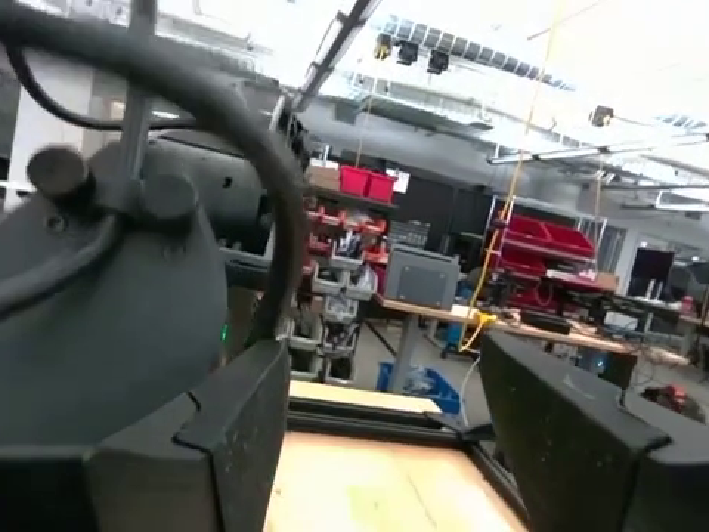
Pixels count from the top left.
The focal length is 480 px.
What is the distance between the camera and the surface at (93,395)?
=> 0.1 m.
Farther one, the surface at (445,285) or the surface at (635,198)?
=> The surface at (635,198).
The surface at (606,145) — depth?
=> 4.9 m.
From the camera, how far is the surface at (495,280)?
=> 3.0 m.
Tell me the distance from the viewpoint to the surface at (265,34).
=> 4.2 m.
